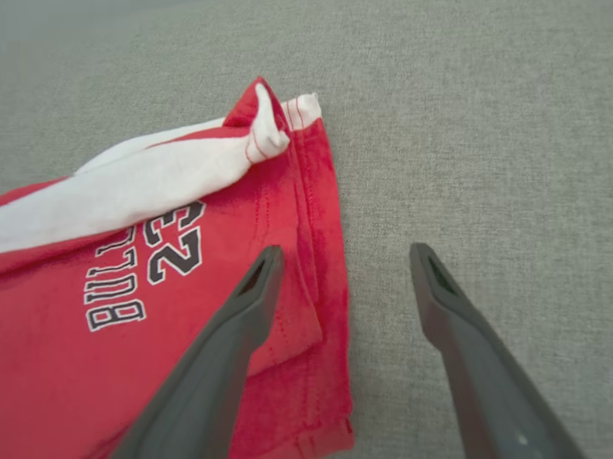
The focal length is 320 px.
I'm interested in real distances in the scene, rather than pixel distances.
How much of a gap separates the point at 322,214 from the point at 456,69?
10.7cm

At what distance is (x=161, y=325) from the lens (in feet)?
0.422

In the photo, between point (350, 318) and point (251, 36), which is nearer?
point (350, 318)

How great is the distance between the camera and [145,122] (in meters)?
0.196

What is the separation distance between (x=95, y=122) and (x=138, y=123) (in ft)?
0.118

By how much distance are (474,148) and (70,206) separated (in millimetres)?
183

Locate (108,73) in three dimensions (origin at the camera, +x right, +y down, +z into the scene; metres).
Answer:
(-0.141, -0.111, 0.230)

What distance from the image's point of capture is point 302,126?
154 millimetres

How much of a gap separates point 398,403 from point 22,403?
145 mm

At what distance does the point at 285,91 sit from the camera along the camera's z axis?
17.9 centimetres

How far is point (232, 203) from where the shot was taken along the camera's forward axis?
143 mm

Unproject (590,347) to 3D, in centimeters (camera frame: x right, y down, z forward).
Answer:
(10.1, 4.2, 10.1)

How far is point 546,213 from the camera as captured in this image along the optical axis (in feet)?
0.393

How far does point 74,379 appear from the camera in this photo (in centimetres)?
12.7

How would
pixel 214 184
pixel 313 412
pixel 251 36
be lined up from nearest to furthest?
pixel 313 412 → pixel 214 184 → pixel 251 36

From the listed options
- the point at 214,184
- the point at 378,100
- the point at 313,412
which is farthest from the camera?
the point at 378,100

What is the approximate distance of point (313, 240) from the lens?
0.438 ft

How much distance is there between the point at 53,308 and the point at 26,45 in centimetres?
28.5

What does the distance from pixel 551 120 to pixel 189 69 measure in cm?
21.0

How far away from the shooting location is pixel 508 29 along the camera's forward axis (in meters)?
0.161

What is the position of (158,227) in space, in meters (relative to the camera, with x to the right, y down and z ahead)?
(-0.066, -0.001, 0.146)

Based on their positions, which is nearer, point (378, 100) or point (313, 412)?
point (313, 412)

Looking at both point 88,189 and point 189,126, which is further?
point 189,126
